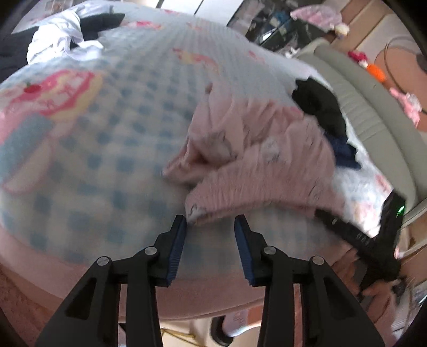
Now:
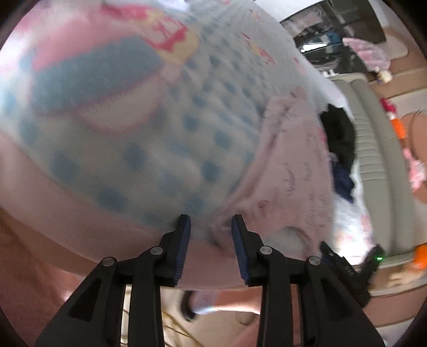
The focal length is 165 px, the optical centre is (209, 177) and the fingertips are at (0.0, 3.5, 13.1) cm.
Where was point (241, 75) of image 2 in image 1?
[158, 92]
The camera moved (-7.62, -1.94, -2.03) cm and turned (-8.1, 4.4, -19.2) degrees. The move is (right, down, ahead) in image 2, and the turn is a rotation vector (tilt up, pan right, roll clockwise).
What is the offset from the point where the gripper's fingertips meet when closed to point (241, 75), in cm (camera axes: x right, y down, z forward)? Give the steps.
In image 1: (158, 92)
Lens distortion: too large to triangulate
Depth by eye ≈ 18.9 cm
Right of the camera ≈ 4.3 cm
Down from the camera ≈ -13.7 cm
Offset = (right, down, depth) − fingertips = (4.3, -13.7, 18.9) − (0.0, 3.5, 13.1) = (4.3, -17.2, 5.8) cm
If I closed now, would that point be between the fingertips? no
